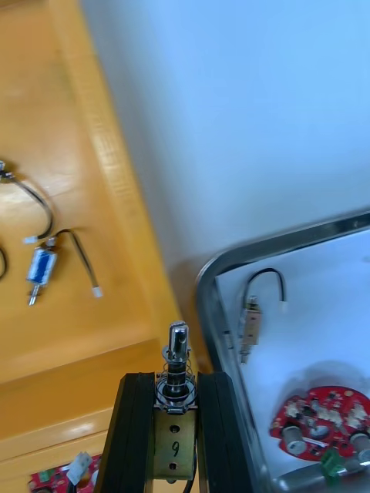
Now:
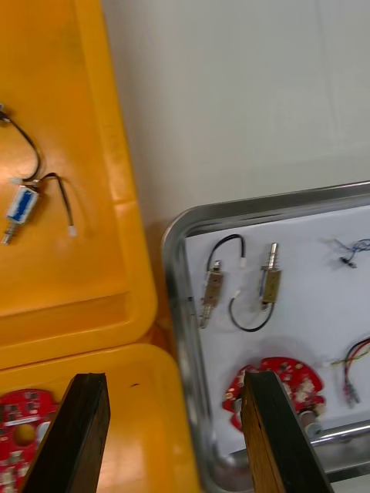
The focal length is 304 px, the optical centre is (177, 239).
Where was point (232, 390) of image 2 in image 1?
[279, 420]
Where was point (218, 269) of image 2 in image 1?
[255, 305]
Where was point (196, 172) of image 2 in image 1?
[220, 202]
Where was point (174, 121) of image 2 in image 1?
[190, 149]
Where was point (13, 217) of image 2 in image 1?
[35, 279]
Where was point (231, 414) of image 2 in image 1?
[279, 440]
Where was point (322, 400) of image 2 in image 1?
out of view
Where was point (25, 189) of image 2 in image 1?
[42, 250]
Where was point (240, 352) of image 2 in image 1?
[285, 382]
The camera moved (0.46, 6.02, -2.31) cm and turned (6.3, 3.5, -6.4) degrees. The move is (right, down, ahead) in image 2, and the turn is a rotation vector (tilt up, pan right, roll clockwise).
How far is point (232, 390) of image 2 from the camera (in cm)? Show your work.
Same point in image 1: (279, 420)
Lens distortion: too large to triangulate
Depth by eye ≈ 27.5 cm
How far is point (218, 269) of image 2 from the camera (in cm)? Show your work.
Same point in image 1: (255, 305)
Lens distortion: small
With the camera's turn undone = (255, 305) rotated by (-6.3, -3.5, 6.4) degrees = (228, 347)
Shift in y = 347 - 269 = 78 px
Pixels from centre = 347 - 239 = 108 px
Depth = (focal length · move down - pixels from centre · move ahead) / shift = (304 · 6.02 - 108 · (-2.31)) / 78 = (1830.08 - (-249.48)) / 78 = 2079.56 / 78 = 26.7 cm
